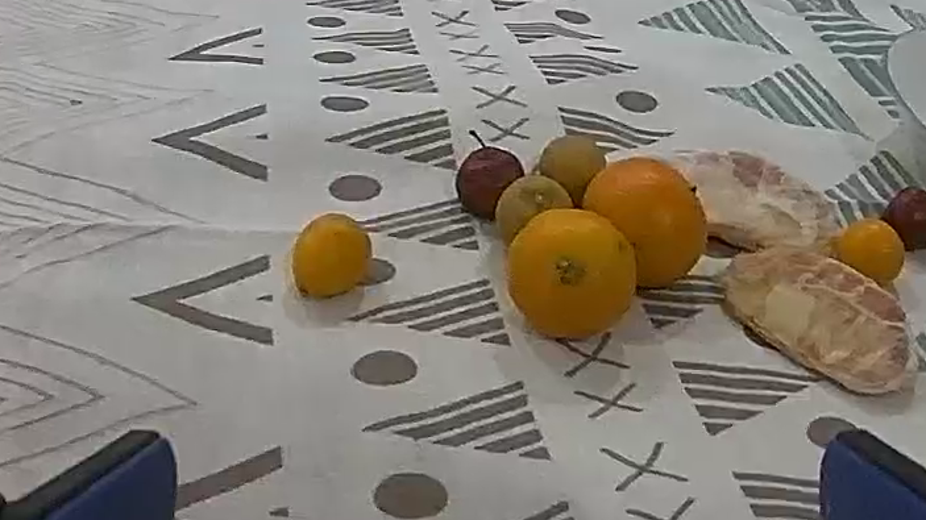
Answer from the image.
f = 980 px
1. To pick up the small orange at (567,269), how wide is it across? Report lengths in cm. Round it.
4cm
